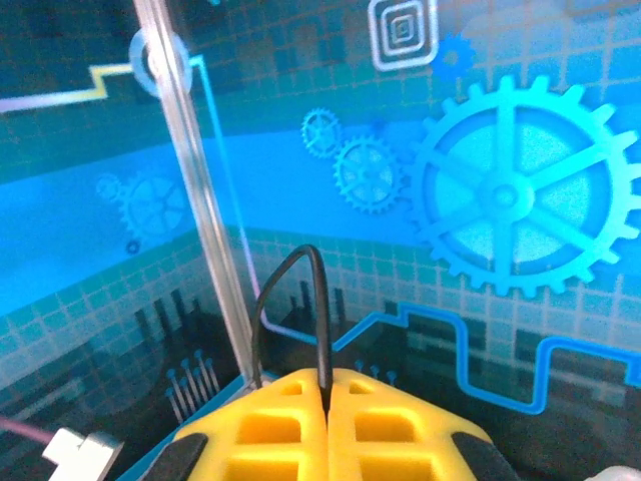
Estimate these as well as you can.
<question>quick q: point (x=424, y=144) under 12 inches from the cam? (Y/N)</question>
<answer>N</answer>
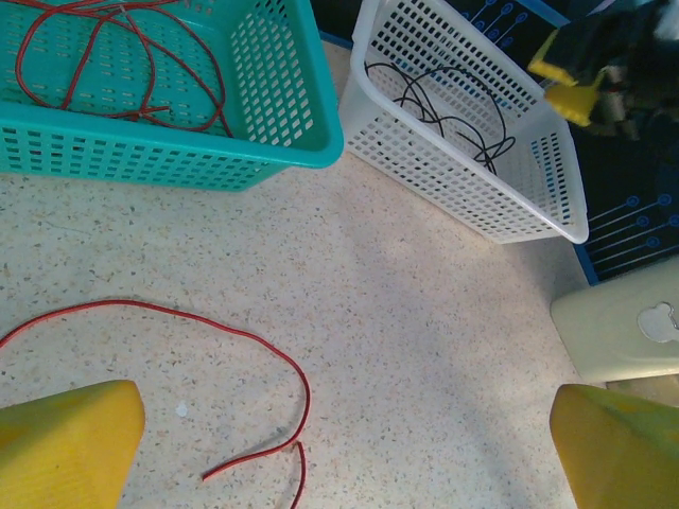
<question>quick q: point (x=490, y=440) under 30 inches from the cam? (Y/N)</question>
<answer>Y</answer>
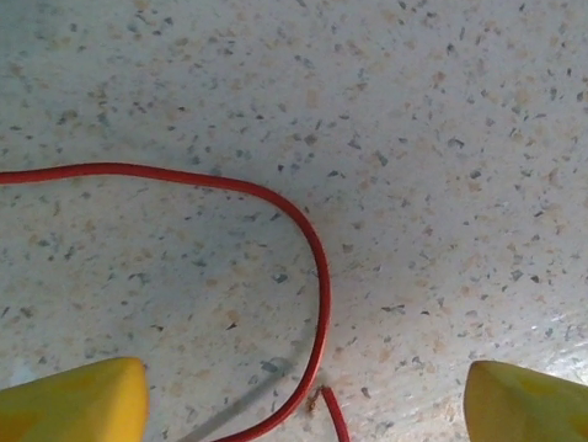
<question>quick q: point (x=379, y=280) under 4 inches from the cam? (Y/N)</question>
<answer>N</answer>
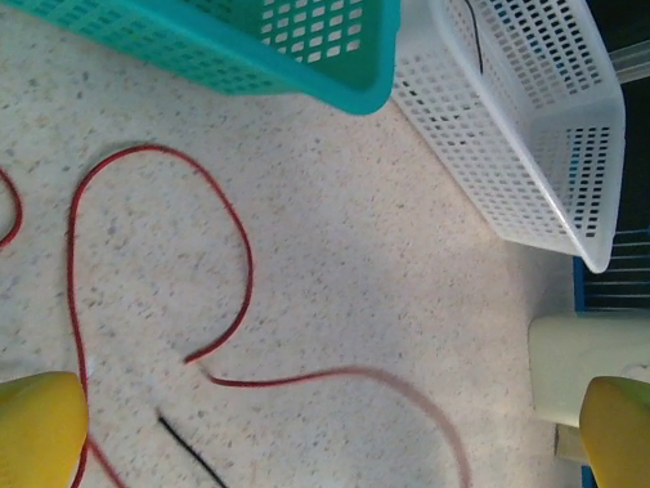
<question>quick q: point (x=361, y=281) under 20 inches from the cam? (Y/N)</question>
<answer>Y</answer>
